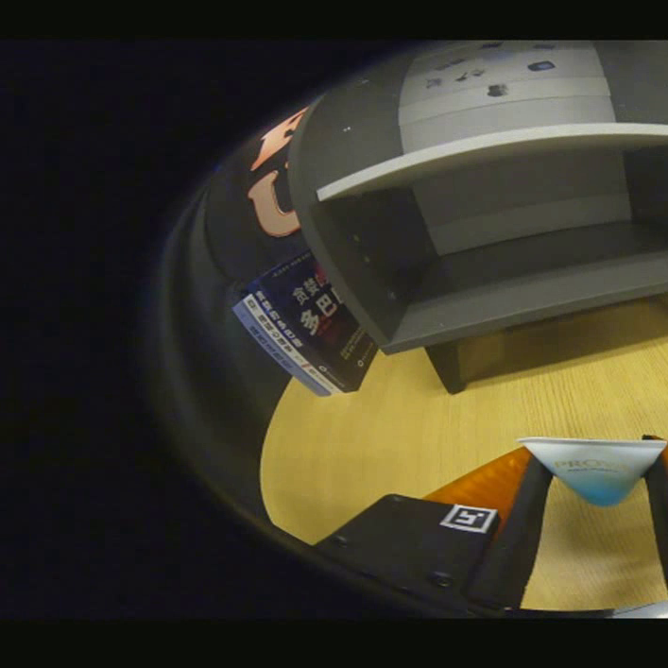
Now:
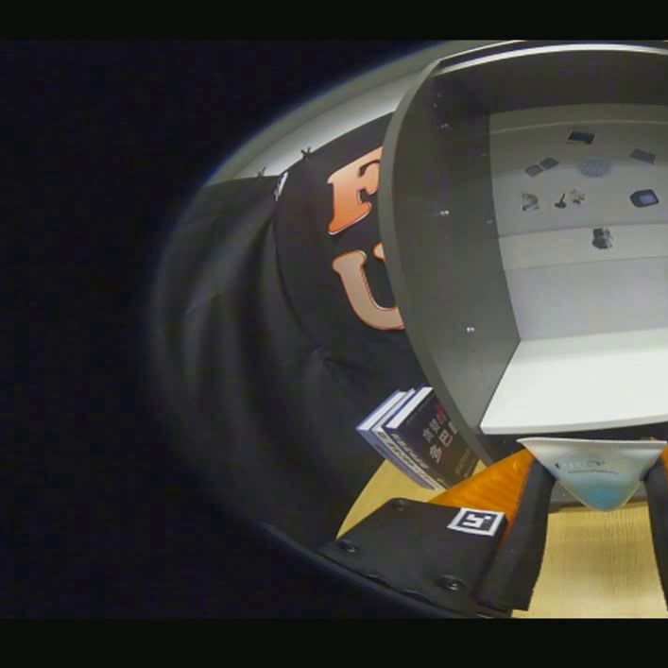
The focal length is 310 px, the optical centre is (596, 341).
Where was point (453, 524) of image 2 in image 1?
on the gripper
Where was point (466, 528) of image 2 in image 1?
on the gripper
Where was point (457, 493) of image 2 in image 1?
on the gripper
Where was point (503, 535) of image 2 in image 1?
on the gripper
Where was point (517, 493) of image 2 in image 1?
on the gripper
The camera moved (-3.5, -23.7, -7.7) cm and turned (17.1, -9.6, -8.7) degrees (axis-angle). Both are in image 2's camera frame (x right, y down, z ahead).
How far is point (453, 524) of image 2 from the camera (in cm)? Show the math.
Match in image 1: it moves with the camera, so can't triangulate
Depth ≈ 6.5 cm
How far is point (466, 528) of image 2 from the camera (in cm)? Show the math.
Match in image 1: it moves with the camera, so can't triangulate
Depth ≈ 6.5 cm
